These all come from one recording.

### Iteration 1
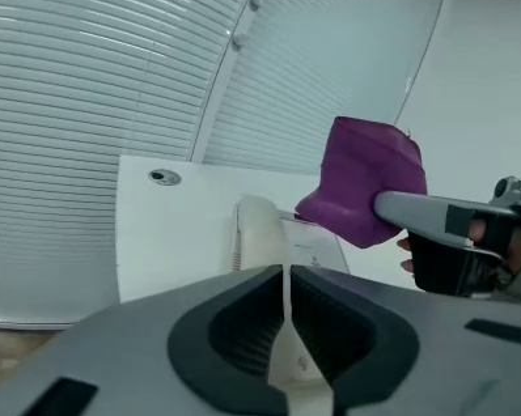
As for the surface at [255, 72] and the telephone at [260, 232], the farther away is the surface at [255, 72].
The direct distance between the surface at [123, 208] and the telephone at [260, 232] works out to 21.9 cm.

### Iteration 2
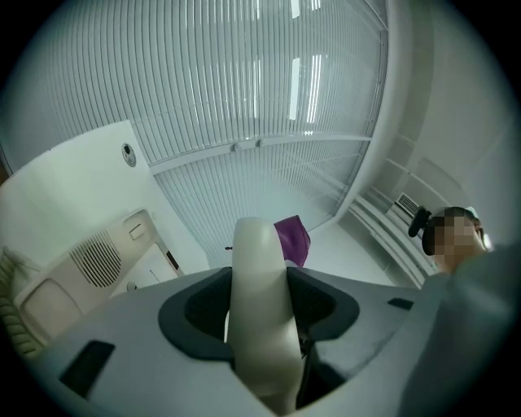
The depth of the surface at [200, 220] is 60.7 cm.
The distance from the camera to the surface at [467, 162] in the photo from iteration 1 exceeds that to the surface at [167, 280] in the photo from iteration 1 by 45.4 cm.
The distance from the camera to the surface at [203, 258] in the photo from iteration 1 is 26.9 cm.
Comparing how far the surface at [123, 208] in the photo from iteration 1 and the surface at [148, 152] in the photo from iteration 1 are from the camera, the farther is the surface at [148, 152] in the photo from iteration 1.
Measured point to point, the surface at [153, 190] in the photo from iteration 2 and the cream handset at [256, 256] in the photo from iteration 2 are 44.5 cm apart.
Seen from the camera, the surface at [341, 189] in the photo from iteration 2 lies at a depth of 116.2 cm.
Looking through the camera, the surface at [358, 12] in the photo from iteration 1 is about 42.0 cm away.
